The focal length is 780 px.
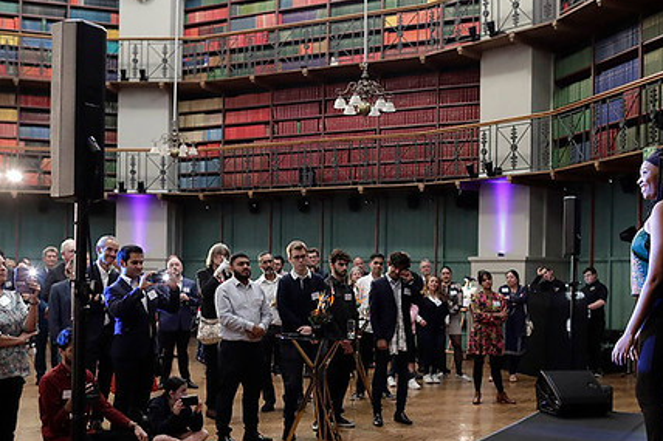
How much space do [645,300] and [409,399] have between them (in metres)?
4.99

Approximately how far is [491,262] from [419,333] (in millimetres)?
3538

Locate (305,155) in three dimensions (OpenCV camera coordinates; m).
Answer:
(-0.41, -1.07, 13.15)

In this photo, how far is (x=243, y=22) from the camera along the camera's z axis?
1432 centimetres

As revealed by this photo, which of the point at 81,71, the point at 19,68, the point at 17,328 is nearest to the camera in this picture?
the point at 81,71

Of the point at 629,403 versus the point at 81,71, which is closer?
the point at 81,71

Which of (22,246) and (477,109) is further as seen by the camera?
(22,246)

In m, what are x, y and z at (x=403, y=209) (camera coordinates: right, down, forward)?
(1.23, -0.17, 13.16)

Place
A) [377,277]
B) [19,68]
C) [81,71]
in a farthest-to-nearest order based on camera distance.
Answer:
[19,68] → [377,277] → [81,71]

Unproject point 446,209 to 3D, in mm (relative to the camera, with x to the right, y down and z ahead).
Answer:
(1910, -171, 12748)

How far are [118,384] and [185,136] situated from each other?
388 inches

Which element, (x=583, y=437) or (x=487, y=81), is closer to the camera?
(x=583, y=437)

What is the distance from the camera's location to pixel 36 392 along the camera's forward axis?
8154 millimetres

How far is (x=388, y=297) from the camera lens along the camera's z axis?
6349 millimetres

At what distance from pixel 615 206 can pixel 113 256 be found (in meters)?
7.46

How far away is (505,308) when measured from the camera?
7.18 meters

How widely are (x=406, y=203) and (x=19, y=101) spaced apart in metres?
7.22

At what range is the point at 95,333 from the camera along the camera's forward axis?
16.3 ft

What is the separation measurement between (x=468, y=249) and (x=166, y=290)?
7237 millimetres

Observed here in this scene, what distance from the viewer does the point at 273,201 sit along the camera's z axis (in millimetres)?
14317

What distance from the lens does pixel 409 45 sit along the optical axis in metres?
12.6

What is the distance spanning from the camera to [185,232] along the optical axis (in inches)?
593

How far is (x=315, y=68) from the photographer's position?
1300cm
